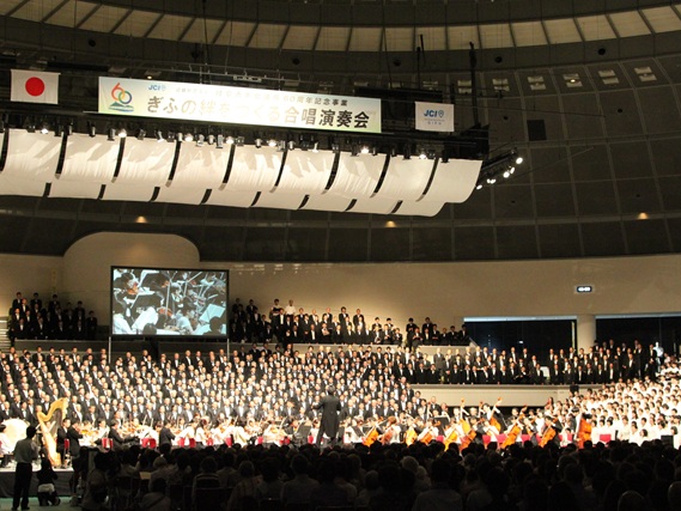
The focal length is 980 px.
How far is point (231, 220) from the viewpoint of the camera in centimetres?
3633

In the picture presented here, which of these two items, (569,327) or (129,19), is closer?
(129,19)

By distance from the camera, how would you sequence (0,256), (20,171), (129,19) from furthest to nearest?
(0,256)
(129,19)
(20,171)

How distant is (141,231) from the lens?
116 feet

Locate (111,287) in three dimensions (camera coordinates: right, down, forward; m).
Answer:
(-6.89, 0.97, 29.70)

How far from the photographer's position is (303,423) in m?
26.2

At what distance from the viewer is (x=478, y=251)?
36.7 m

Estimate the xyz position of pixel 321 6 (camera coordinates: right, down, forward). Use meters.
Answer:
(-0.56, -7.29, 28.83)

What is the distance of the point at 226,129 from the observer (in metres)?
24.6

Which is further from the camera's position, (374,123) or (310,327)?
(310,327)

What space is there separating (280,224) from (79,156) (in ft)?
46.0

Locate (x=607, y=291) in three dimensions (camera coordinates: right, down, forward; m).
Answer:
(9.65, 1.30, 35.55)

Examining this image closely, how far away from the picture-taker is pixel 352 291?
121ft

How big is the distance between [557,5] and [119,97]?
13.0m

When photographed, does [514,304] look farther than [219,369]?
Yes

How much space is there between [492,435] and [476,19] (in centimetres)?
1225

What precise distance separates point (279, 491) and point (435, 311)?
27429 millimetres

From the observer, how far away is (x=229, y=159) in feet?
79.8

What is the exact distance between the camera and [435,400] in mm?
30332

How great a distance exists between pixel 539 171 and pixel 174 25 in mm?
13774

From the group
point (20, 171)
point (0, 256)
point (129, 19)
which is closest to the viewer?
point (20, 171)

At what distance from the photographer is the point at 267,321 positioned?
34.6 metres

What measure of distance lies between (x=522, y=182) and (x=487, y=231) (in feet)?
7.85
